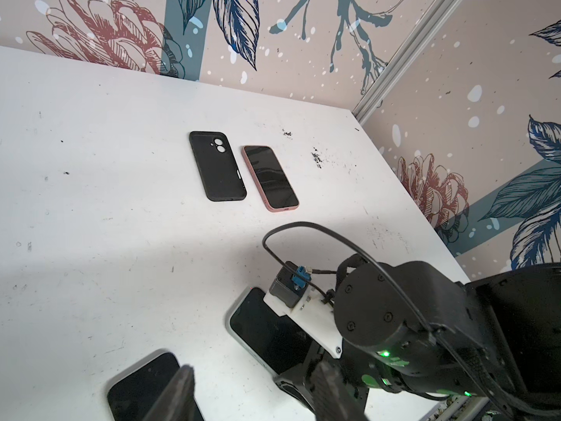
- To keep away from the empty black phone case at column 217, row 165, should the gripper head left or head right?
- right
- Looking at this image, if the gripper moves 760 millimetres forward, will the fingertips stop short of the pink case at column 270, row 178? Write 1 for yes and 0 for no.
- 0
- If I jog the gripper right, will it be heading toward the pink case at column 270, row 178? Write 1 for yes and 0 for no.
- 1
